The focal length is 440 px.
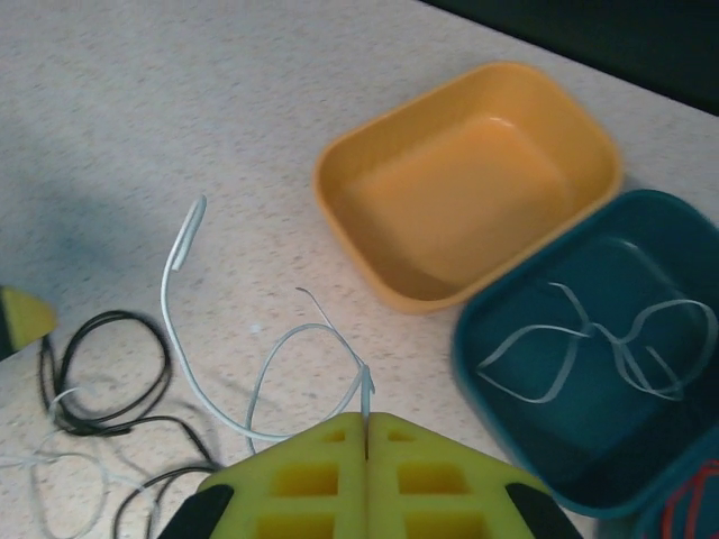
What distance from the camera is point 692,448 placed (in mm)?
281

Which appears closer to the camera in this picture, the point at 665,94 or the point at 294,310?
the point at 294,310

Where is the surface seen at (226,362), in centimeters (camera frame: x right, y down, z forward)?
(-10.8, 7.0, 35.0)

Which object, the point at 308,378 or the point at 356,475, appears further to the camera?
the point at 308,378

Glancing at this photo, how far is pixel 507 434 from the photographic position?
0.916 feet

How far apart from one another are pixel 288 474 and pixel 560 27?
54.6 centimetres

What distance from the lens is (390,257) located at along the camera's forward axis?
385 millimetres

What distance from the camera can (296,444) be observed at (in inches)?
3.00

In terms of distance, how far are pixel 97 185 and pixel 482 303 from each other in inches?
13.96

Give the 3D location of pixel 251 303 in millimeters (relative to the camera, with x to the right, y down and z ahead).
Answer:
(-92, 25, 369)

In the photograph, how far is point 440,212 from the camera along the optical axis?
0.41 meters

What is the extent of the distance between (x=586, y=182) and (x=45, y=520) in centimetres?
50.2

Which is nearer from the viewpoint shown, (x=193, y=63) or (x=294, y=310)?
(x=294, y=310)

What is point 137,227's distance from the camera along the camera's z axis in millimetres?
387

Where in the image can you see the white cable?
(165, 303)

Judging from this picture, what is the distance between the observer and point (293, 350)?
0.36m

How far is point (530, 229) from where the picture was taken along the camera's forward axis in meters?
0.40

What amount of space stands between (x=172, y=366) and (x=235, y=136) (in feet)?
0.73
